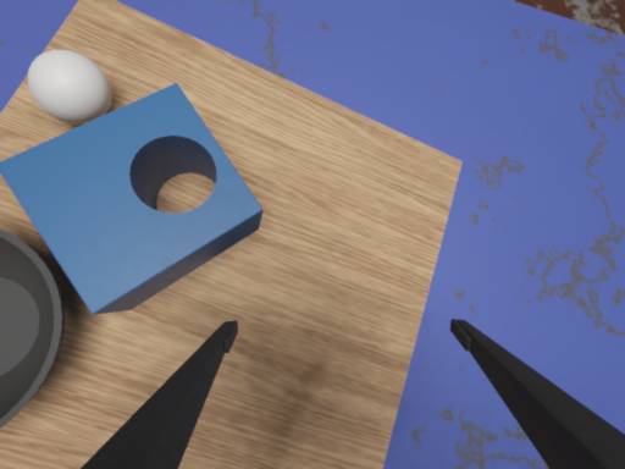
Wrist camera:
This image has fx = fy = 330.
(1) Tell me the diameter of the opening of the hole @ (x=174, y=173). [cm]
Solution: 4.1 cm.
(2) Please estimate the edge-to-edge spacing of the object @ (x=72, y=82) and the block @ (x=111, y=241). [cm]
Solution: 2.5 cm.
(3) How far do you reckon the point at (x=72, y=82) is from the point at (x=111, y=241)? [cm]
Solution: 9.6 cm.
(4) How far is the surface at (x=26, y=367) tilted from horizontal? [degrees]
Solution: 44 deg.
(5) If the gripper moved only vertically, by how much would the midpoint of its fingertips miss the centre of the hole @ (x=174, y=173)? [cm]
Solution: 10.5 cm.
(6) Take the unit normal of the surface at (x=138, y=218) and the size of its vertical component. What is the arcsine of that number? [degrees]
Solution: 90 deg.
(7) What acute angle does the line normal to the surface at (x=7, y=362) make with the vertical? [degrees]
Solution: 2 deg.
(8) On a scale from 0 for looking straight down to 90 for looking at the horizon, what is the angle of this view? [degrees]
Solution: 16 deg.
